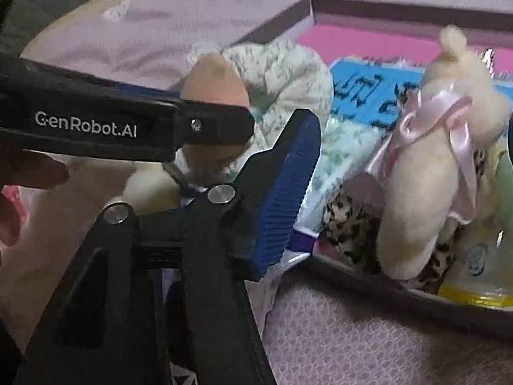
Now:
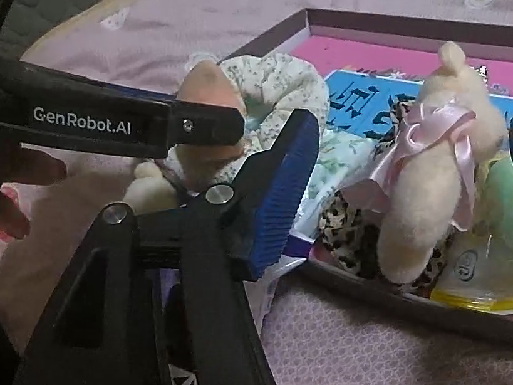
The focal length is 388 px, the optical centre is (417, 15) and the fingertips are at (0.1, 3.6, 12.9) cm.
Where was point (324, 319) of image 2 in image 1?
[329, 315]
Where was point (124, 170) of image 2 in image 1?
[129, 165]
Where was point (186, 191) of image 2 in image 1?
[190, 186]
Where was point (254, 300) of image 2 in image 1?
[255, 299]
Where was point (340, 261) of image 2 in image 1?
[345, 255]
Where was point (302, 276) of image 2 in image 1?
[306, 271]
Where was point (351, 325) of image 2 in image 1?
[357, 321]
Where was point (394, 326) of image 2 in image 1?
[401, 322]
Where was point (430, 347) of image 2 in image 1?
[438, 345]
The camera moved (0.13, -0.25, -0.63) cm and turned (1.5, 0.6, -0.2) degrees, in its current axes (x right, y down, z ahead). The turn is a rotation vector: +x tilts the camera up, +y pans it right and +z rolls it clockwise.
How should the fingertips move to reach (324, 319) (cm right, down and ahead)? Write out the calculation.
Same point in image 1: (329, 315)
Lens distortion: too large to triangulate
Depth ≈ 12.9 cm
Right of the camera ≈ -4.1 cm
Down from the camera ≈ 13.5 cm
From the fingertips = (right, down, depth) - fingertips = (-4.1, 13.5, 12.9) - (0.1, 3.6, 12.9) = (-4.2, 9.9, 0.0) cm
Between the fingers? no
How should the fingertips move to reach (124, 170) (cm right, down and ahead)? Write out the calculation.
Same point in image 1: (129, 165)
Lens distortion: too large to triangulate
Depth ≈ 20.1 cm
Right of the camera ≈ -21.0 cm
Down from the camera ≈ 11.0 cm
From the fingertips = (right, down, depth) - fingertips = (-21.0, 11.0, 20.1) - (0.1, 3.6, 12.9) = (-21.1, 7.4, 7.2) cm
Between the fingers? no
